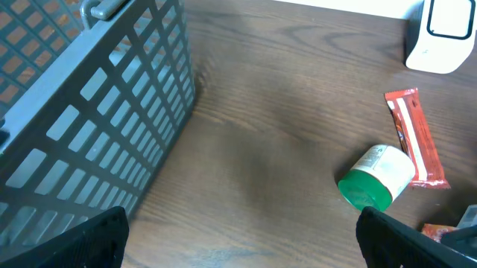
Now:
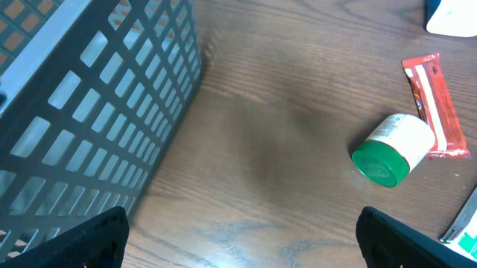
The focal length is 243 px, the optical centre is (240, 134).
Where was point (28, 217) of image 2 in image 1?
[16, 247]
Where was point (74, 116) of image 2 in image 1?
[69, 146]
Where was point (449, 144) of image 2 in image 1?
[429, 174]
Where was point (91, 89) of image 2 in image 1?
[88, 121]
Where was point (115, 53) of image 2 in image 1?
[113, 86]
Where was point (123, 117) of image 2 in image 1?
[116, 146]
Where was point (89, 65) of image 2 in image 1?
[88, 99]
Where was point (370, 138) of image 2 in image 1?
[354, 167]
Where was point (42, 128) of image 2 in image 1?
[38, 159]
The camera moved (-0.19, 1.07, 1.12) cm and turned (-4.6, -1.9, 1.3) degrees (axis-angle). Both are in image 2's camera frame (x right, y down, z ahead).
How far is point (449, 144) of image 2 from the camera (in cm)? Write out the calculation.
Same point in image 1: (429, 174)
Lens distortion: small
With the camera's turn undone = (429, 174) rotated by (4.6, 1.9, -1.3) degrees = (441, 151)
Disparity in x = 441 − 449 = -8 px, too small to triangulate
Depth by eye ≈ 33.6 cm
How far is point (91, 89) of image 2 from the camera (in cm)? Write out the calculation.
Same point in image 1: (88, 121)
Lens distortion: small
With the camera's turn undone = (88, 121) rotated by (4.6, 1.9, -1.3) degrees = (98, 105)
Disparity in y = 105 − 89 = 16 px
Pixels from centre = 105 − 134 = -29 px
Depth = (focal length × move down − pixels from centre × move ahead) ÷ disparity = (243 × 1.07 − (-29) × 1.12) ÷ 16 = (260.01 − (-32.48)) ÷ 16 = 292.49 ÷ 16 = 18.3 cm
